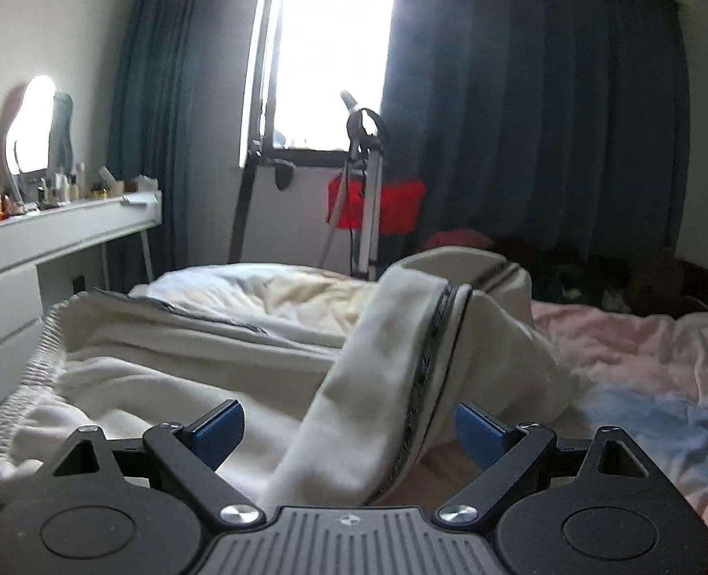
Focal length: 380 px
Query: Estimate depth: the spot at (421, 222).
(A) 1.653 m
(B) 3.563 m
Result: A
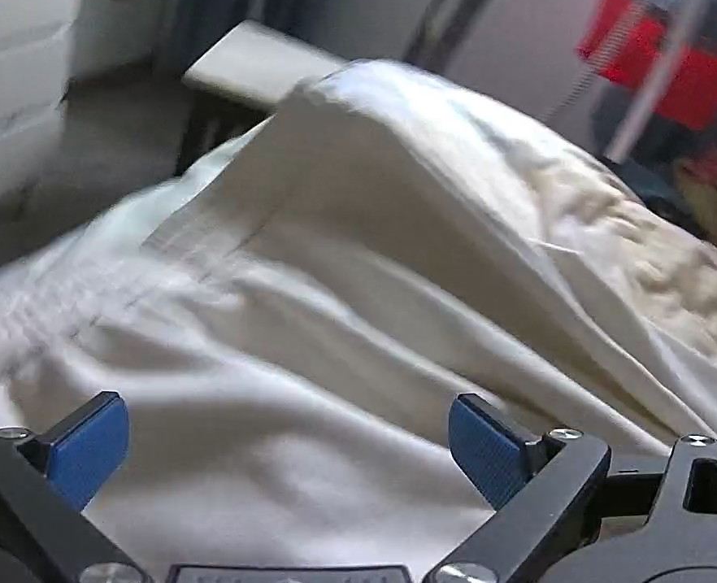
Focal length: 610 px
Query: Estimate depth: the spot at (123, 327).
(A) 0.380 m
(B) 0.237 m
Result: B
